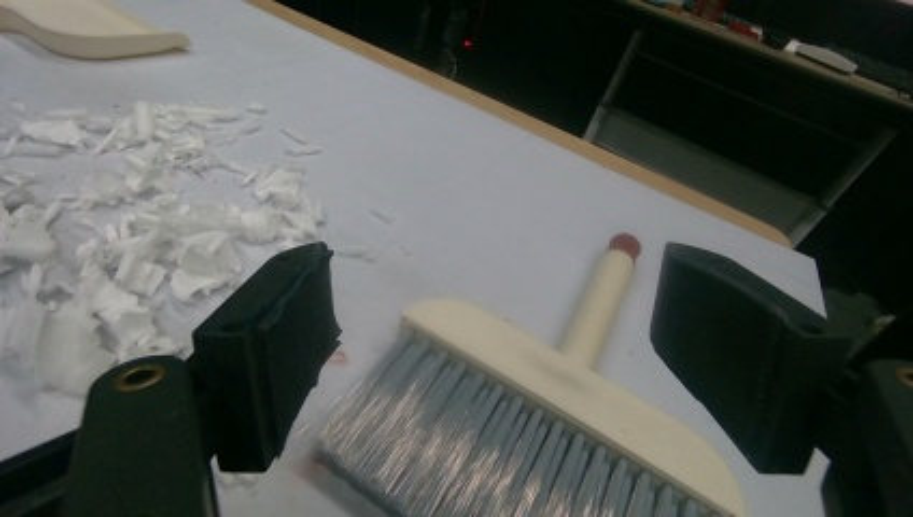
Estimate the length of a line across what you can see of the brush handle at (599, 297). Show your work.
Real size ≈ 2.2 cm
Edge pixels: (586, 291), (619, 306)
Apparent size = √((619 - 586)² + (306 - 291)²) = 36 px
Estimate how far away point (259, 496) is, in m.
0.16
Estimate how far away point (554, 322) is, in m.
0.27
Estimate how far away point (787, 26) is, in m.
1.22
